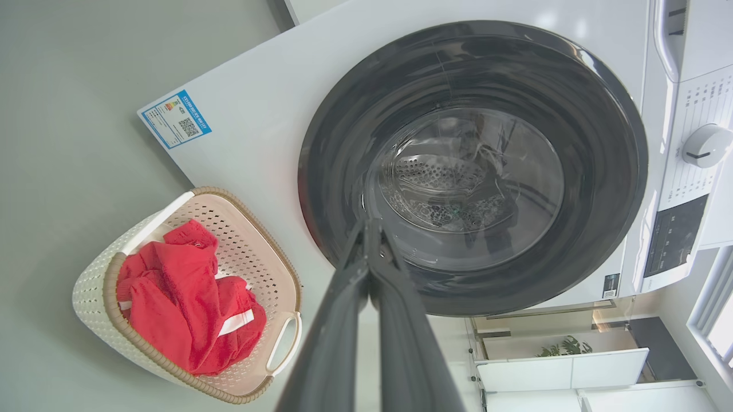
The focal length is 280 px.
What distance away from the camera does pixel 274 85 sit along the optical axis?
1.268 feet

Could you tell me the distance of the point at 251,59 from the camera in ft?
1.229

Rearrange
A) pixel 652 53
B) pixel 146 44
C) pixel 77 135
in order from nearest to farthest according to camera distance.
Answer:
pixel 652 53 < pixel 77 135 < pixel 146 44

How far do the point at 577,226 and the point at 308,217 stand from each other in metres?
0.409

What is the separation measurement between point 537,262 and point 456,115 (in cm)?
28.4

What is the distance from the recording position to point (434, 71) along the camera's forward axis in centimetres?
32.6

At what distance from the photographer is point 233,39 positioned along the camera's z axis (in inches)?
28.19

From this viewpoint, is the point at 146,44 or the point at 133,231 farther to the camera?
the point at 146,44

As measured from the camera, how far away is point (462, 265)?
1.745ft

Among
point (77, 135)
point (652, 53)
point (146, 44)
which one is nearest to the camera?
point (652, 53)

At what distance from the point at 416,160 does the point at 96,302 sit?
17.67 inches

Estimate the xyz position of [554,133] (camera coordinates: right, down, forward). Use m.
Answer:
(0.233, -0.107, 0.343)

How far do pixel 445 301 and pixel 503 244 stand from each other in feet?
0.506

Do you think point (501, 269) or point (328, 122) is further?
point (501, 269)

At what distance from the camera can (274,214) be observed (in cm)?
50.6

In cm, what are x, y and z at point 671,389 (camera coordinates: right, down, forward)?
(354.1, 200.2, 298.1)

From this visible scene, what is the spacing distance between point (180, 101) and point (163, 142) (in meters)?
0.091

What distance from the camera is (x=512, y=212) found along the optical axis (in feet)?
1.514

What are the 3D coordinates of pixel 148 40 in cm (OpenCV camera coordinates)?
(-42.5, -34.6, 51.2)

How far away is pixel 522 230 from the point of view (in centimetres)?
46.0

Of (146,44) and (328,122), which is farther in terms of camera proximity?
(146,44)

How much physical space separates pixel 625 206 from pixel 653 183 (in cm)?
6.9

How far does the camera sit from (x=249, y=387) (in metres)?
0.418
